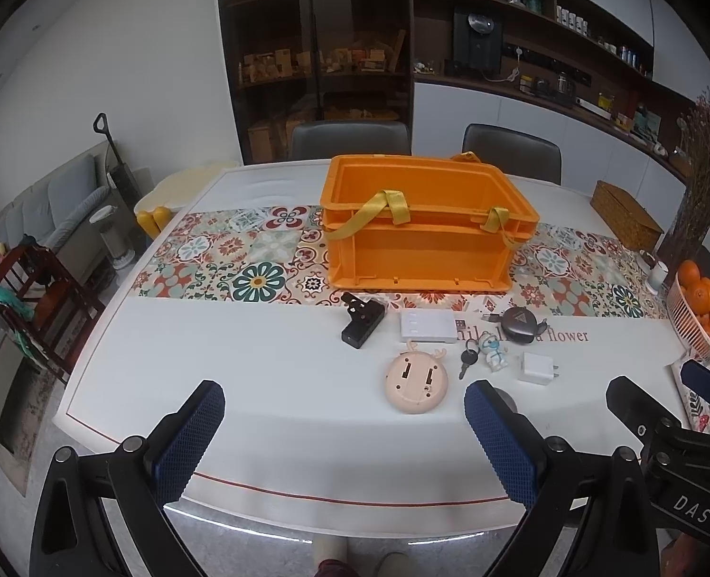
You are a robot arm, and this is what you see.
<question>How far back from the spot at <501, 525> is the spot at <512, 209> along the optical axis?</question>
<answer>18.2 centimeters</answer>
<question>Looking at this photo, is the spot at <107, 375> farther from the camera than the spot at <303, 171>? Reply YES or NO.</question>
<answer>NO</answer>
<question>How far into the scene is the spot at <343, 331>, counting from the camera?</question>
<answer>36.4 centimeters</answer>
<question>Work out how far the spot at <346, 208> is from the camera's viewpoint.</question>
<answer>33.2 centimeters</answer>
<question>Please compute the straight-line distance between the spot at <107, 375> and the spot at <343, 331>.</question>
<answer>38.7 centimeters</answer>
<question>Depth to the spot at <468, 313>, please.</question>
<answer>40.5 centimeters</answer>
